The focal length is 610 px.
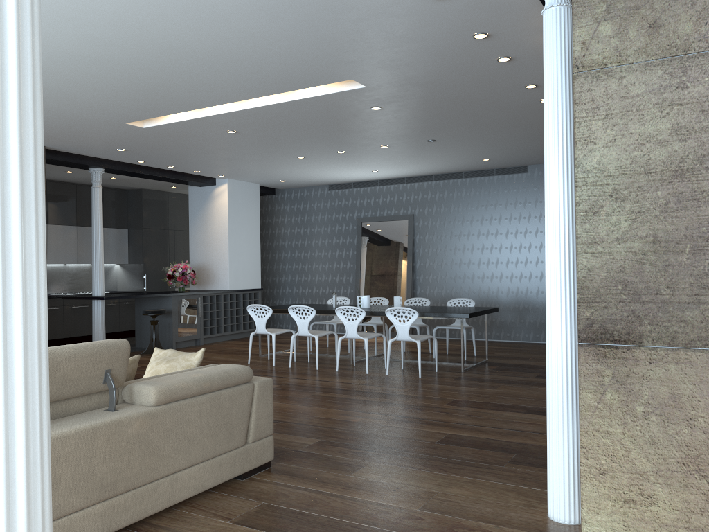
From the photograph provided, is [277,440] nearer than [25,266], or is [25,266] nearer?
[25,266]

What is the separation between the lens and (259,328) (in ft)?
27.5

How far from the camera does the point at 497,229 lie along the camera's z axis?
1066 centimetres

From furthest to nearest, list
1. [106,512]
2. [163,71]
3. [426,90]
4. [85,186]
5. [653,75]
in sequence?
[85,186], [426,90], [163,71], [106,512], [653,75]

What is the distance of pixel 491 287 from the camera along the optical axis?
1071 cm

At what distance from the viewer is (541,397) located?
6040 millimetres

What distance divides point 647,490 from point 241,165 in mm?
8681

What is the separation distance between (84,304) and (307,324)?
543 centimetres

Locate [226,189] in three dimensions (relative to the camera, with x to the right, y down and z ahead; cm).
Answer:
(-236, -141, 1134)

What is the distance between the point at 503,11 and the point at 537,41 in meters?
0.68

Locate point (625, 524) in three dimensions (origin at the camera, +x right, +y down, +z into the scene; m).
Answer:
(0.97, 0.93, 2.20)

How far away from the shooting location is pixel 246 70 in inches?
206

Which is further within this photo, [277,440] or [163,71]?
[163,71]

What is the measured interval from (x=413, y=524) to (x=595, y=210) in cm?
182

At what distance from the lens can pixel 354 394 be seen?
249 inches

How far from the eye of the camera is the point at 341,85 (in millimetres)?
5895

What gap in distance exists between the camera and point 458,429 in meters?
4.90

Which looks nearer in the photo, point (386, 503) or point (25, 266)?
point (25, 266)

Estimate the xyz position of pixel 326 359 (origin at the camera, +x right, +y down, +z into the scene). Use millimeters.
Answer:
(-403, 1340, 8835)

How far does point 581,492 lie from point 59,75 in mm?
5171

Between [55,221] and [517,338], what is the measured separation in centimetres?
854

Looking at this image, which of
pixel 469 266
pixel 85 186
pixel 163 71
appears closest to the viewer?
pixel 163 71

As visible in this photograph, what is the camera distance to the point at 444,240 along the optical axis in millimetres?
11143
